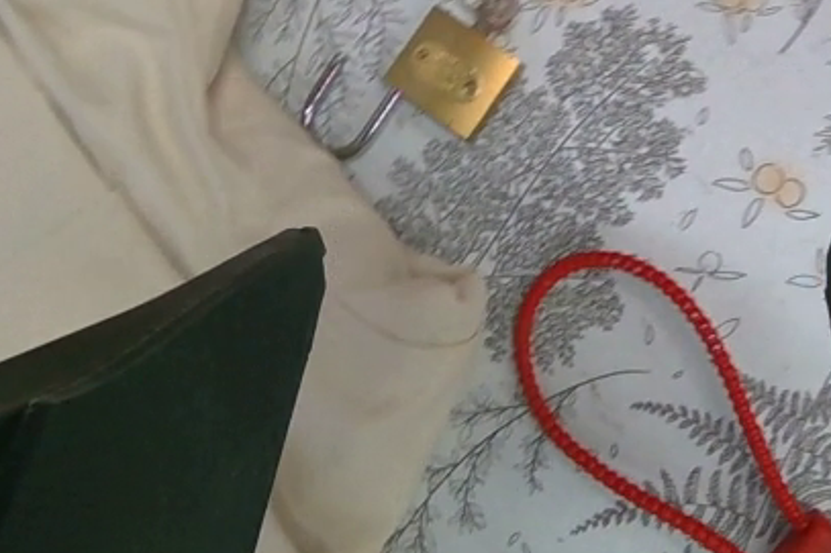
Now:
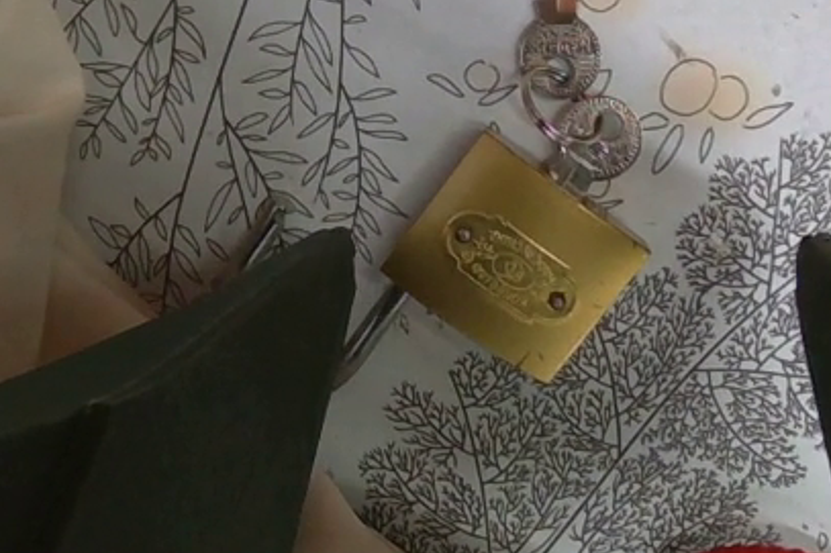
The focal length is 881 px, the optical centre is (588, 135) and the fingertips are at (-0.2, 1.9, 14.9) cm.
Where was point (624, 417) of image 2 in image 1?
[520, 178]
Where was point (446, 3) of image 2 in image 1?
out of view
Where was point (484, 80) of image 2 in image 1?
out of view
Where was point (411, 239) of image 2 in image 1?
[399, 61]
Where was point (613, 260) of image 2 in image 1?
[498, 66]
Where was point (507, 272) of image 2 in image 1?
[442, 71]
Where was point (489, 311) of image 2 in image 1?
[433, 94]
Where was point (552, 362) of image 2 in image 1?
[470, 122]
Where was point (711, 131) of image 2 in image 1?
[563, 8]
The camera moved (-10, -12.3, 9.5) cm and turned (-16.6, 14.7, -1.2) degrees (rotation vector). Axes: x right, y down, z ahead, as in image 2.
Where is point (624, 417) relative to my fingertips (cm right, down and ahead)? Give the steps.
Match in image 1: (520, 178)
Lens distortion: small
Corrected for the turn = (520, 178) rotated by (16.6, -14.7, 1.2) degrees = (277, -92)
Shift in y = -92 - 417 = -509 px
Pixels from centre = -92 - 135 = -227 px
Depth = (focal length · move down - pixels from centre · move ahead) / shift = (881 · (-12.3) - (-227) · 9.5) / (-509) = (-10836.3 - (-2156.5)) / (-509) = -8679.8 / (-509) = 17.1 cm
Right of the camera = (x - centre x) · depth / focal length = (624 - 588) · 17.1 / 881 = 0.7 cm
Down from the camera = (y - centre y) · depth / focal length = (417 - 135) · 17.1 / 881 = 5.5 cm
From the fingertips = (right, down, depth) - fingertips = (0.7, 5.5, 17.1) - (-0.2, 1.9, 14.9) = (0.9, 3.6, 2.2) cm
Between the fingers? no
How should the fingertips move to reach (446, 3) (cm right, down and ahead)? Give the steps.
Match in image 1: out of view, so can't triangulate
Depth by eye ≈ 15.5 cm
Right of the camera = (x - centre x) · depth / focal length = (446 - 588) · 15.5 / 881 = -2.5 cm
Down from the camera = (y - centre y) · depth / focal length = (3 - 135) · 15.5 / 881 = -2.3 cm
From the fingertips = (right, down, depth) - fingertips = (-2.5, -2.3, 15.5) - (-0.2, 1.9, 14.9) = (-2.3, -4.2, 0.6) cm
Between the fingers? no
